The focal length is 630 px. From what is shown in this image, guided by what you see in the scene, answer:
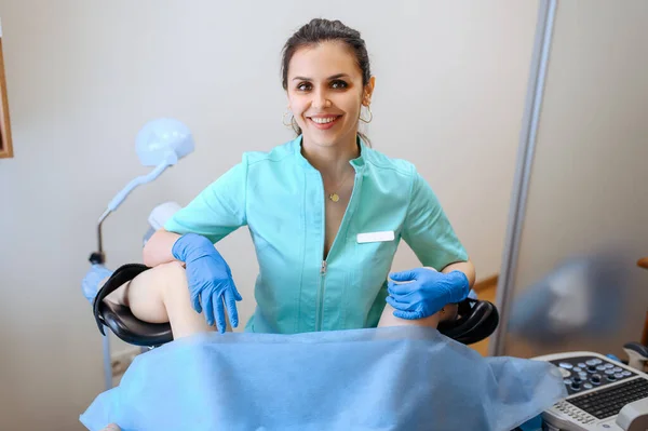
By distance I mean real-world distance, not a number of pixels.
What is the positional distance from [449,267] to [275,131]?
0.99 meters

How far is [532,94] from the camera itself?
1713 millimetres

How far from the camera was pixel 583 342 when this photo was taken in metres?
2.00

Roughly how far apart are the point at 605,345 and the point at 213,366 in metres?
1.48

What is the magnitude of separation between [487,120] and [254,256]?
4.93ft

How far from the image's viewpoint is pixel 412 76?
2.59 m

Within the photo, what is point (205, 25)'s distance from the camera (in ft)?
6.21

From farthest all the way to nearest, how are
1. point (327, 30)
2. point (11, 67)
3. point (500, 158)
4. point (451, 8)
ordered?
point (500, 158), point (451, 8), point (11, 67), point (327, 30)

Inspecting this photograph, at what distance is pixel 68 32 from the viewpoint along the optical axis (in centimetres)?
163

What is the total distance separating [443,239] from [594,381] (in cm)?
53

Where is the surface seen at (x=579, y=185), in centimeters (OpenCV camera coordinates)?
(74, -9, 182)

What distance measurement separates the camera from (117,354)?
6.52 ft

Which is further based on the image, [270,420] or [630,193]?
[630,193]

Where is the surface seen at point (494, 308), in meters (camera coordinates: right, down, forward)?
(0.34, 0.19, 1.26)

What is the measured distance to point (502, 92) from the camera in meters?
3.16

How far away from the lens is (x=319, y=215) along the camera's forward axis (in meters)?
1.27

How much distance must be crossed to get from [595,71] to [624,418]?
0.93 m

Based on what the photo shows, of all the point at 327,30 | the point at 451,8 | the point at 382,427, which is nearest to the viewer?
the point at 382,427

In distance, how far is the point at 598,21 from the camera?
1677 mm

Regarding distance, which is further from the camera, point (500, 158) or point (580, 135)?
point (500, 158)

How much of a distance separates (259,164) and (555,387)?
76 centimetres

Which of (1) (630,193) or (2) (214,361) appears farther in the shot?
(1) (630,193)

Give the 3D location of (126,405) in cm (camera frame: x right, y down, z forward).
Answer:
(-33, 32, 107)
